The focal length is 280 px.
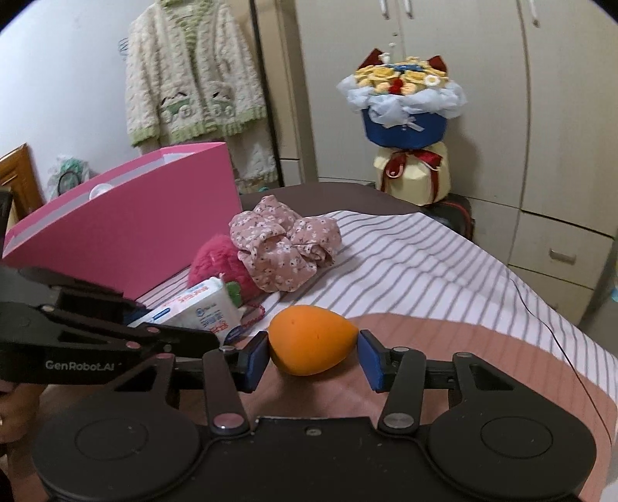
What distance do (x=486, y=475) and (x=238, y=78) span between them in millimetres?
1225

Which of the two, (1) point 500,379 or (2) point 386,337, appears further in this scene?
(2) point 386,337

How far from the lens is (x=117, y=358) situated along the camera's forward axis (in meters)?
0.101

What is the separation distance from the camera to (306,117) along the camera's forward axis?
109.5 cm

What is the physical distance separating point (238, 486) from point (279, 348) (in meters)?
0.094

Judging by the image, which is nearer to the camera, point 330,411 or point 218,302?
point 330,411

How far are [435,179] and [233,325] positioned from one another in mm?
585

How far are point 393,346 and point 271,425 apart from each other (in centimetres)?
13.5

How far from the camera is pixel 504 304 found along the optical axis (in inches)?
7.81

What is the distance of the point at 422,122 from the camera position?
503 millimetres

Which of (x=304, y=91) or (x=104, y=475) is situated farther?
(x=304, y=91)

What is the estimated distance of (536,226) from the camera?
0.640 m

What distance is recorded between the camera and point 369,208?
1.212ft

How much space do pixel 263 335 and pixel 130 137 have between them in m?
1.039

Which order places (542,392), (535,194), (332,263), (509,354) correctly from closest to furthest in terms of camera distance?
1. (542,392)
2. (509,354)
3. (332,263)
4. (535,194)

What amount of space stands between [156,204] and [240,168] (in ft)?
3.542

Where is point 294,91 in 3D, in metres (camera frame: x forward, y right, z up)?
(1.004, -0.070, 0.738)

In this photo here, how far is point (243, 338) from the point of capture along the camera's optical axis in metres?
0.195

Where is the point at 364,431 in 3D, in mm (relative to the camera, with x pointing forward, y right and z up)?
(54, 11, -33)

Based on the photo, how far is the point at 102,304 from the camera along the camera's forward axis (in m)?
0.158

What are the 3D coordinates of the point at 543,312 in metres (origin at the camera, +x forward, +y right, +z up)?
(0.194, 0.206, -0.035)

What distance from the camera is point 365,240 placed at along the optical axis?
0.280 m

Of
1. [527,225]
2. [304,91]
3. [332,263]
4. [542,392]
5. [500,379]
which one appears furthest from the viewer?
[304,91]
